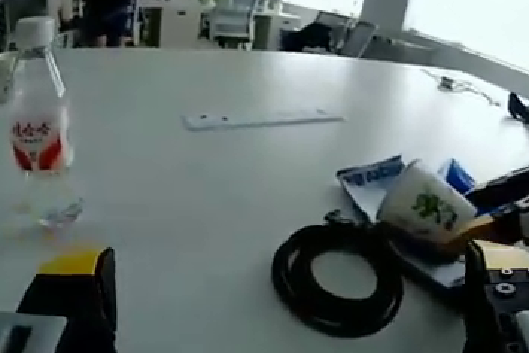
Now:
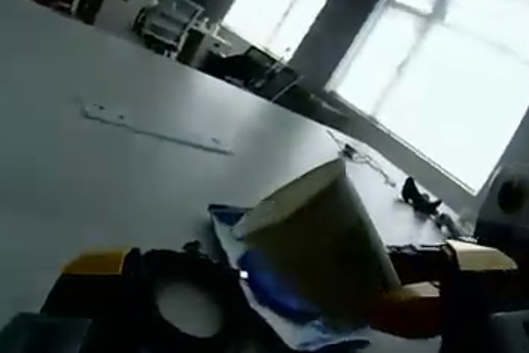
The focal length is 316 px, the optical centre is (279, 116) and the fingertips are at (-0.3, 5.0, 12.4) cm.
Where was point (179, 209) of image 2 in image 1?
[311, 184]
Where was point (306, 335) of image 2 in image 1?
[456, 272]
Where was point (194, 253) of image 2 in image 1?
[336, 222]
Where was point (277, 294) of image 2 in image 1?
[417, 241]
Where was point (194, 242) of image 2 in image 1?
[334, 210]
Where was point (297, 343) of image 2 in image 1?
[450, 281]
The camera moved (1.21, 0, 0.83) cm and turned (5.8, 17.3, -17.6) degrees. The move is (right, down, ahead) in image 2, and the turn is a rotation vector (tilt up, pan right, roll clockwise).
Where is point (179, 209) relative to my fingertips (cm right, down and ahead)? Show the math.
In image 1: (311, 184)
Lens distortion: small
Without the rotation = (311, 184) rotated by (-5.8, -17.3, 17.6) degrees = (187, 212)
Parallax in x = 187 - 179 = 8 px, too small to triangulate
Depth ≈ 33.7 cm
Right of the camera ≈ -11.5 cm
Down from the camera ≈ 10.7 cm
From the fingertips = (right, down, depth) - fingertips = (-11.5, 10.7, 33.7) - (-0.3, 5.0, 12.4) = (-11.2, 5.7, 21.3) cm
Between the fingers? no
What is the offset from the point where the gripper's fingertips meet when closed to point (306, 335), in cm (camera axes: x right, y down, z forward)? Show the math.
In image 1: (456, 272)
Lens distortion: too large to triangulate
Depth ≈ 23.5 cm
Right of the camera ≈ 2.4 cm
Down from the camera ≈ 20.0 cm
From the fingertips = (right, down, depth) - fingertips = (2.4, 20.0, 23.5) - (-0.3, 5.0, 12.4) = (2.7, 15.0, 11.1) cm
Between the fingers? no
